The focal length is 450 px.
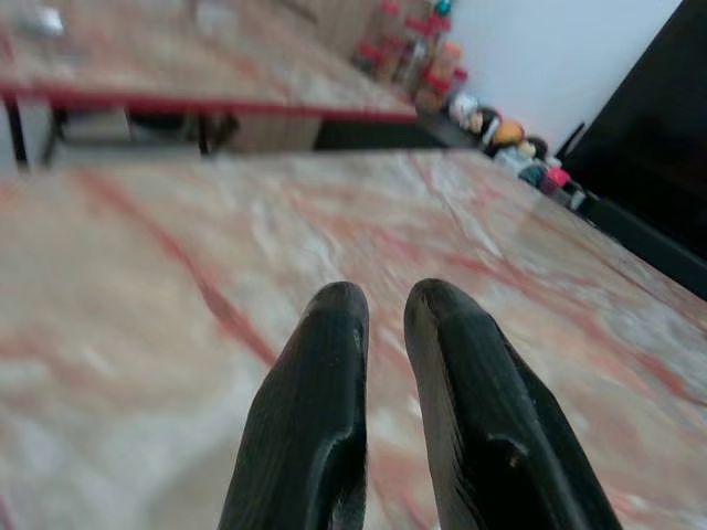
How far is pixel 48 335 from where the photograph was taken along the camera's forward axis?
9.74 inches

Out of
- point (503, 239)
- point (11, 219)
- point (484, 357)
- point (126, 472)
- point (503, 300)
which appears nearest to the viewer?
point (484, 357)

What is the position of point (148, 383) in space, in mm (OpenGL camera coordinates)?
(-116, -65, -247)

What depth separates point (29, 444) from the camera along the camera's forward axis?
203 millimetres

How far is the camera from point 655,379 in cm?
46.5

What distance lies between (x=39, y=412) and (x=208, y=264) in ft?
0.49

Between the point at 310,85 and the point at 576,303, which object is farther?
the point at 310,85

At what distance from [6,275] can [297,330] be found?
0.28m

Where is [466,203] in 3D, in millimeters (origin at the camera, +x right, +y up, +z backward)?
(159, 91, -655)

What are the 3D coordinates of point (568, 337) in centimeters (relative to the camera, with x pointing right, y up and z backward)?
(21.8, -7.4, -46.3)

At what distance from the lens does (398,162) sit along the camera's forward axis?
67.9 cm

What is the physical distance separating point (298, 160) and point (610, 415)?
422 mm

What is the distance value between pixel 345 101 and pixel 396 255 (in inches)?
18.74

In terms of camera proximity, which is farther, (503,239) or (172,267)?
(503,239)

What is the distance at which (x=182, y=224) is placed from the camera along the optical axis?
36.5 cm

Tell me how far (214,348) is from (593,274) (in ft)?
1.80

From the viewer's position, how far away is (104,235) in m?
0.32

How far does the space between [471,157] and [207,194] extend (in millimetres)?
594

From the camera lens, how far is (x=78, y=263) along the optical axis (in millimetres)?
294

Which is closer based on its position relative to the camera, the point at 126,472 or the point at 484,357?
the point at 484,357

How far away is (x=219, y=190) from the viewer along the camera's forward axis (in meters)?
0.43

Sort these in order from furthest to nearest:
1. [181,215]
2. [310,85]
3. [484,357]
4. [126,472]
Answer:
[310,85], [181,215], [126,472], [484,357]

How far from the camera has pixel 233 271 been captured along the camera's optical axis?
34.4 cm
